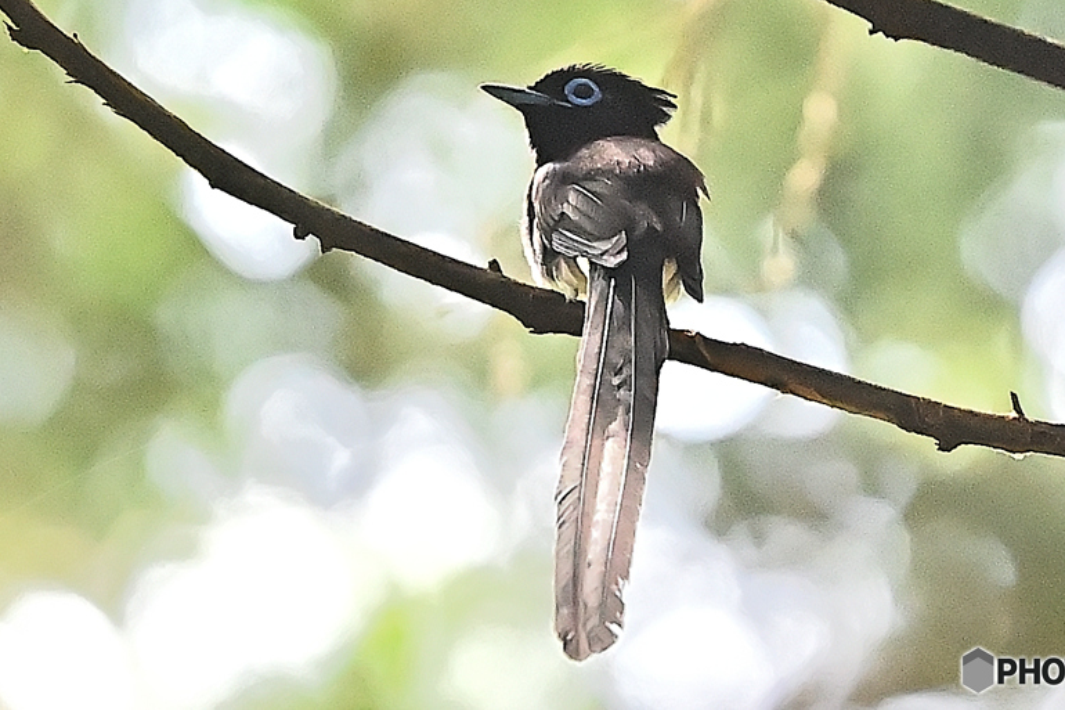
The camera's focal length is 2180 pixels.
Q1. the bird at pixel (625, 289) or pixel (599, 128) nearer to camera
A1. The bird at pixel (625, 289) sits closer.

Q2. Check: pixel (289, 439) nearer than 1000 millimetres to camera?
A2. yes

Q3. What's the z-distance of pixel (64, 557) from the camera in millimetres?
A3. Somewhere near 837 millimetres.

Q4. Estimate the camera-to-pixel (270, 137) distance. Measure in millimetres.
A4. Its depth is about 884 millimetres.

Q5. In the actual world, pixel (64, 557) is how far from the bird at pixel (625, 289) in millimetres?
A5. They're about 306 millimetres apart.

